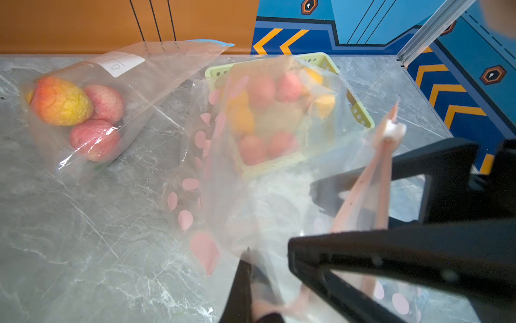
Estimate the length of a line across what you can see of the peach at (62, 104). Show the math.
Real span ≈ 6.1 cm
Edges: (57, 125), (68, 81)
Span in pixels = sqrt((68 - 57)^2 + (125 - 81)^2) = 45 px
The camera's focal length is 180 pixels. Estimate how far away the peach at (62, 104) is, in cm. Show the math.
Distance from the camera = focal length * real span / span in pixels = 180 * 6.1 / 45 = 24.4 cm
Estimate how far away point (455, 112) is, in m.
0.568
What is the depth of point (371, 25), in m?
0.549
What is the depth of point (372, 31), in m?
0.567
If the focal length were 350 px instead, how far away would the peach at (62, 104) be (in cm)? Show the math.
Distance from the camera = focal length * real span / span in pixels = 350 * 6.1 / 45 = 47.4 cm
